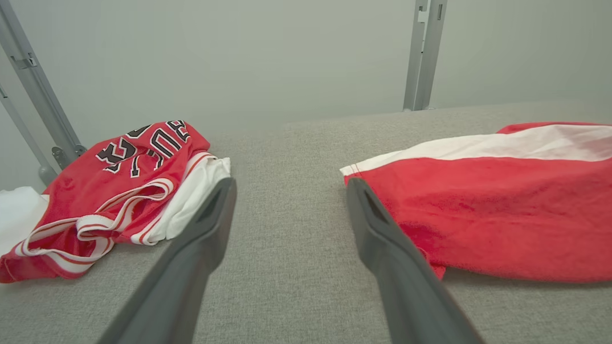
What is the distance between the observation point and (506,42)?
74.3cm

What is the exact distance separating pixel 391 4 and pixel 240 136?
1.692ft

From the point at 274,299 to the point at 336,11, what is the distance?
0.672 m

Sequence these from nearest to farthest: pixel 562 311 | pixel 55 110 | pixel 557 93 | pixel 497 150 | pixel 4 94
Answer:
pixel 562 311 < pixel 497 150 < pixel 4 94 < pixel 55 110 < pixel 557 93

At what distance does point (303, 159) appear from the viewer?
0.357m

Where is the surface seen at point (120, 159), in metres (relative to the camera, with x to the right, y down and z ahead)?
(-0.255, -0.017, 0.361)

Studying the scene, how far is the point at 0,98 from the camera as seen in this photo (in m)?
0.545

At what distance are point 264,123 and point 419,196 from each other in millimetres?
635

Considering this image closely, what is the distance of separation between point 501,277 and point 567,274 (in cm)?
3.9

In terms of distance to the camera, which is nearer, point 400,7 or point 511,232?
point 511,232

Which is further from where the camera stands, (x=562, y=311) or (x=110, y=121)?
(x=110, y=121)

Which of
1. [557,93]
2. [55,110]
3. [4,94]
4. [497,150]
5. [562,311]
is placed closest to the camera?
[562,311]

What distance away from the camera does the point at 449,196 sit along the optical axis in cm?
22.0

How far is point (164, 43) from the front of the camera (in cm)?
65.8

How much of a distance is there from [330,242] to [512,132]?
0.707ft

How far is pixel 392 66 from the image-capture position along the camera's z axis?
0.753 m

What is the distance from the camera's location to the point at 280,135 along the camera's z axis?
1.411ft

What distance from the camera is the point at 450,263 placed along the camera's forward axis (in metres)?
0.198

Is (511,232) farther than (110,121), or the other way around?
(110,121)

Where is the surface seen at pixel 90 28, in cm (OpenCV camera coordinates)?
(-52.2, -34.9, 61.6)

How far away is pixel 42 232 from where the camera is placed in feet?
0.690

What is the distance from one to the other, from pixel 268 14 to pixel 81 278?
2.118 ft

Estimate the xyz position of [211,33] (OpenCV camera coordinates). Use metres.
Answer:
(-0.230, -0.341, 0.660)
